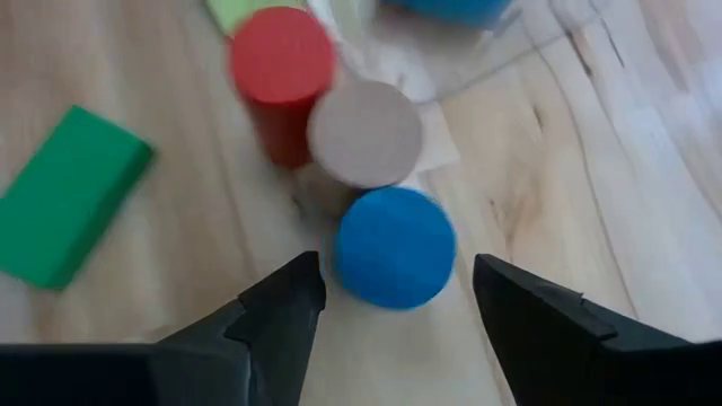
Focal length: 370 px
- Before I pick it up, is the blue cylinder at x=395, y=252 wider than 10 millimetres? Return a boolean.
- True
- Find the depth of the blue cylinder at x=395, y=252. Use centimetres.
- 9.1 centimetres.
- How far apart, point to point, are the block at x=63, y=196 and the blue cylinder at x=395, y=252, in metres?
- 0.120 metres.
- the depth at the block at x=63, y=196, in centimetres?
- 12.7 centimetres.
